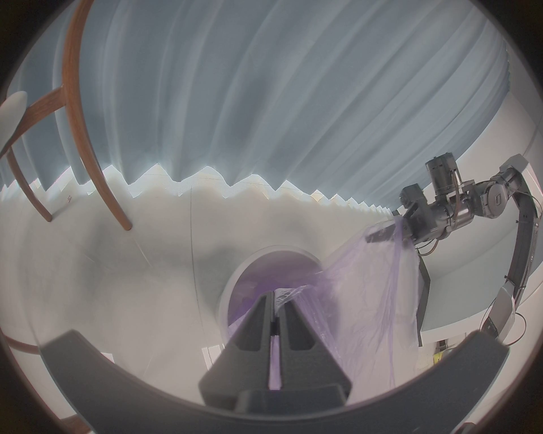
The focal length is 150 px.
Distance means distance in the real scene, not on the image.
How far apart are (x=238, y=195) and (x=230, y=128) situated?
0.865 feet

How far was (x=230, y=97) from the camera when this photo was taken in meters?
0.333

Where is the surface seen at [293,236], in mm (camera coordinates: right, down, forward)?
(93, 80, 612)

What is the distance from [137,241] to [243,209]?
375 mm

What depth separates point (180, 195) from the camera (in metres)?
0.461

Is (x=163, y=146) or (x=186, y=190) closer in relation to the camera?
(x=163, y=146)

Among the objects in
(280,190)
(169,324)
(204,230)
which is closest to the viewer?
(169,324)

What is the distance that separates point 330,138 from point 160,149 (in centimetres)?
63.5

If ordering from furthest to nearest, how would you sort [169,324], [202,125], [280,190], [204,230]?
[280,190] → [204,230] → [202,125] → [169,324]

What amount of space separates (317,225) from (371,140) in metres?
0.499

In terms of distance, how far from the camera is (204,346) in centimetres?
26.9

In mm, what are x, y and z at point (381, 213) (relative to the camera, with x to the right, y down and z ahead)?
(1228, -51, 1404)

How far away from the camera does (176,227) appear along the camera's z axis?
0.401 m

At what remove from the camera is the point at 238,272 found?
0.649 ft

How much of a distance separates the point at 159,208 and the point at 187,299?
11.56 inches

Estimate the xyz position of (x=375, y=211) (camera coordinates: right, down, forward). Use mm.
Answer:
(1067, -67, 1317)

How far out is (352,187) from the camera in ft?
2.866

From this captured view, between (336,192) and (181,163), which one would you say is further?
(336,192)

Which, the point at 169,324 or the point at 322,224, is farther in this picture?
the point at 322,224

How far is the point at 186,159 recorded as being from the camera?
0.394m

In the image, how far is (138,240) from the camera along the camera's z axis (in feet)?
1.055

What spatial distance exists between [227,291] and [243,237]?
1.069 ft

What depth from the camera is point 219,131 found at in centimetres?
41.4
